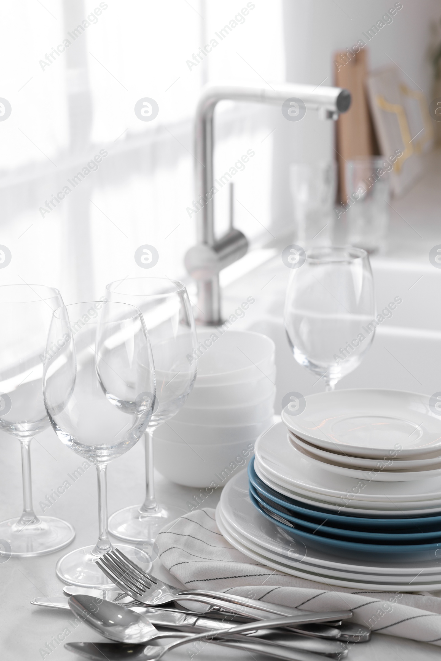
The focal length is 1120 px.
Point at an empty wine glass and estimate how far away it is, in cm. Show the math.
Position in the image: (98, 404)
Endpoints: (93, 586), (100, 301)
Apparent span = √((100 − 93)² + (586 − 301)²) = 285 px
Physical span ≈ 20.9 cm
Distance = focal length × physical span ÷ apparent span = 1120 × 20.9 ÷ 285 = 82.1 cm
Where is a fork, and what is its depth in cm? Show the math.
Position in the image: (168, 592)
Endpoints: (96, 562), (350, 616)
Apparent span = √((350 − 96)² + (616 − 562)²) = 260 px
Physical span ≈ 18.7 cm
Distance = focal length × physical span ÷ apparent span = 1120 × 18.7 ÷ 260 = 80.6 cm
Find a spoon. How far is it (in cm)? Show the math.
Position in the image: (145, 630)
Endpoints: (73, 613), (349, 617)
Apparent span = √((349 − 73)² + (617 − 613)²) = 276 px
Physical span ≈ 18.7 cm
Distance = focal length × physical span ÷ apparent span = 1120 × 18.7 ÷ 276 = 75.9 cm
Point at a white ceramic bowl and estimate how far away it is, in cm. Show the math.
Position in the image: (210, 433)
Endpoints: (155, 434), (269, 426)
Apparent span = √((269 − 155)² + (434 − 426)²) = 114 px
Physical span ≈ 10.0 cm
Distance = focal length × physical span ÷ apparent span = 1120 × 10.0 ÷ 114 = 98.2 cm
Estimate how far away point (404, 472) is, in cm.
82.2
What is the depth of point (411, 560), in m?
0.816
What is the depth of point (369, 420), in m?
0.930
